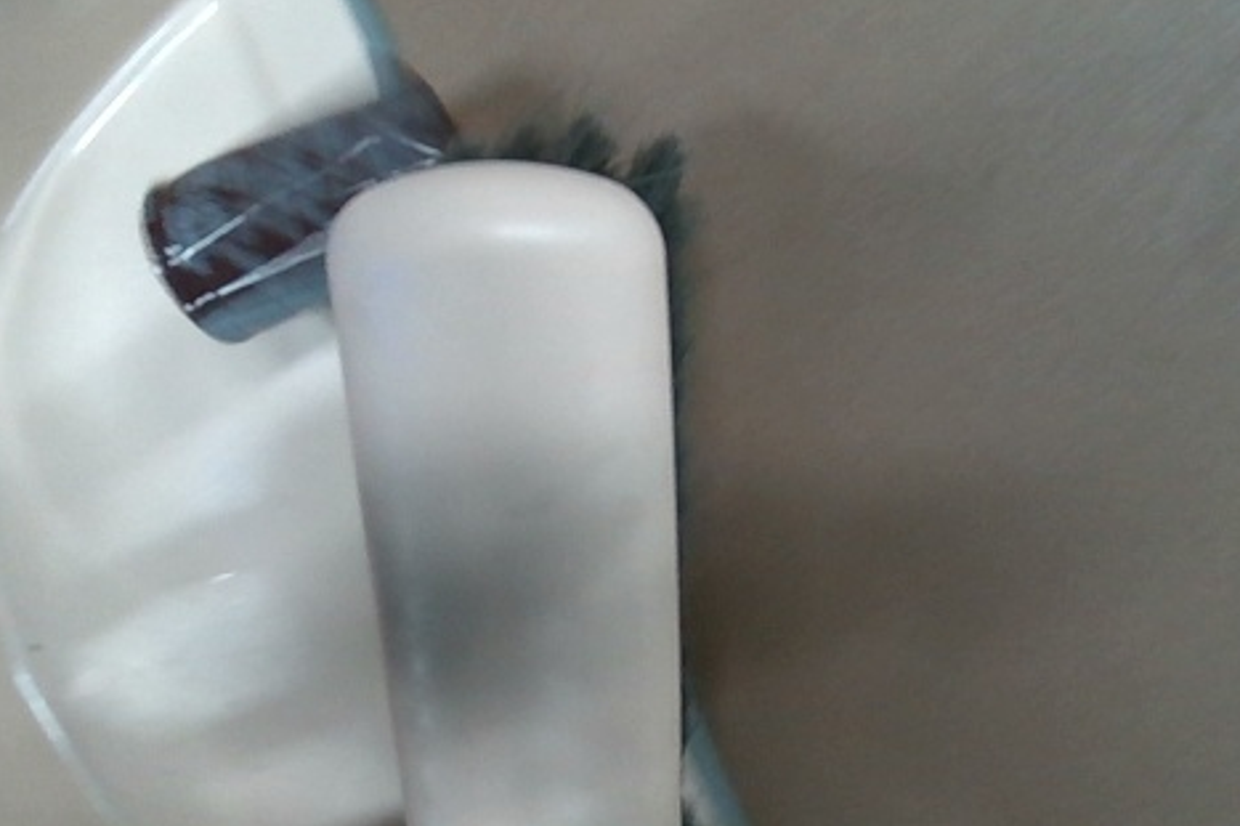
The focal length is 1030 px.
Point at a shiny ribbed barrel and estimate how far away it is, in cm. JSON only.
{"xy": [280, 213], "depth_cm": 18.3}
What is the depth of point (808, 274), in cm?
16.7
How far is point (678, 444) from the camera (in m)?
0.181
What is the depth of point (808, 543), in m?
0.176
